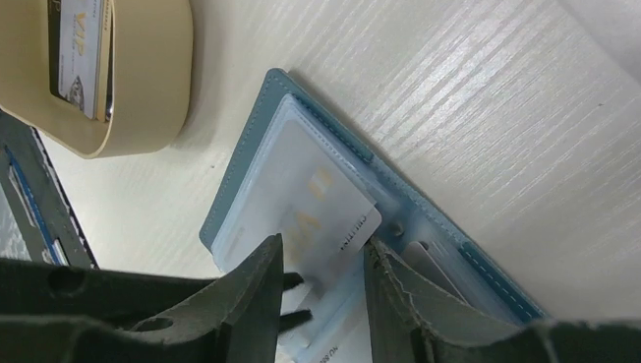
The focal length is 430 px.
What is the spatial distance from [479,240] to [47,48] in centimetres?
32.4

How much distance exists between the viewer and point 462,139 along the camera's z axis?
0.134 m

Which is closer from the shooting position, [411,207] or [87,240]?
[411,207]

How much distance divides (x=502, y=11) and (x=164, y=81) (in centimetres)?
14.7

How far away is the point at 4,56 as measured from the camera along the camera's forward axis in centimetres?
30.0

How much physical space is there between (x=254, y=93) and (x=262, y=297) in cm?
11.5

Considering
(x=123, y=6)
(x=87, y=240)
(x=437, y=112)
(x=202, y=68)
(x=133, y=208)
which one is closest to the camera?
(x=437, y=112)

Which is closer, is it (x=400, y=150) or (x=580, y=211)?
(x=580, y=211)

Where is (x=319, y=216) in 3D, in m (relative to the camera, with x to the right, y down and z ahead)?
(-0.001, 0.013, 0.161)

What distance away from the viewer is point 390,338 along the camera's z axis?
86 millimetres

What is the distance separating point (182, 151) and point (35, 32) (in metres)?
0.173

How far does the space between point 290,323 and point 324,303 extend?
0.59 inches

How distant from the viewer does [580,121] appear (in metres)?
0.113

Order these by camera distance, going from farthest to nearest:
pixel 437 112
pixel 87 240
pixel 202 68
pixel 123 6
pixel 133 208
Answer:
pixel 87 240 > pixel 133 208 > pixel 202 68 > pixel 123 6 > pixel 437 112

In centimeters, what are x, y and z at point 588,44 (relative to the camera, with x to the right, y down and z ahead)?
(7.0, -3.6, 11.0)

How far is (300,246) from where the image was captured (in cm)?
16.9

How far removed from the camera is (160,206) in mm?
256

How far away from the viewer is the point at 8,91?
300 mm

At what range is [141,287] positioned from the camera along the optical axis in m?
0.124

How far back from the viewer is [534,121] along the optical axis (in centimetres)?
12.0

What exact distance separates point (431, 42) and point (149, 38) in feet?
0.404

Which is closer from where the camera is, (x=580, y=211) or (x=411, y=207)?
(x=580, y=211)

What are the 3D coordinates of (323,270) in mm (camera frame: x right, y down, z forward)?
(1, 34, 162)
